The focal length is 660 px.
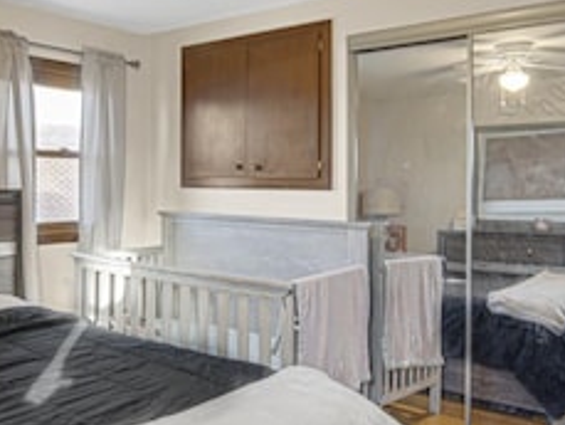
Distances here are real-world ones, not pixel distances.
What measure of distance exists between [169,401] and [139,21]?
106 inches

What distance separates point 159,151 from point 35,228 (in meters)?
1.12

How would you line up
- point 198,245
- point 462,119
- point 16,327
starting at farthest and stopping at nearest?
point 198,245, point 462,119, point 16,327

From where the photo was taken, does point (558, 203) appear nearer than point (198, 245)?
Yes

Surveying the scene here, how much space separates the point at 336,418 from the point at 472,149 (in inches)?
70.3

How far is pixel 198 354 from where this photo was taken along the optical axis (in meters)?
2.57

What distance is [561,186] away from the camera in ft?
10.5

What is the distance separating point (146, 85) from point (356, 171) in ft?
5.35

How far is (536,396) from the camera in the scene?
340cm

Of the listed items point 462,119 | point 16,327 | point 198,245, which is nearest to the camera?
point 16,327

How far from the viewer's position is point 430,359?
3.64m

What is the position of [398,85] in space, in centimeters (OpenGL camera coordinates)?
(58, 68, -362)

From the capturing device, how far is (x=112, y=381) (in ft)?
7.43

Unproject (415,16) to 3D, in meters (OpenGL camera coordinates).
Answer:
(0.63, 0.98, -3.41)

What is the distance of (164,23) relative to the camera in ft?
13.6

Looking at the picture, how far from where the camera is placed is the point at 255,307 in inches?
123

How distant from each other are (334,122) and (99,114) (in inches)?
55.7

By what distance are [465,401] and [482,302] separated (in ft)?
1.61

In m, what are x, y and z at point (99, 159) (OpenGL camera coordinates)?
(-1.13, 0.33, -3.92)

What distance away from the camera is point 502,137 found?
10.9ft

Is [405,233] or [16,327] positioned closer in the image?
[16,327]

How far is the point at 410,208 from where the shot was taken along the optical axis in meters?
3.64
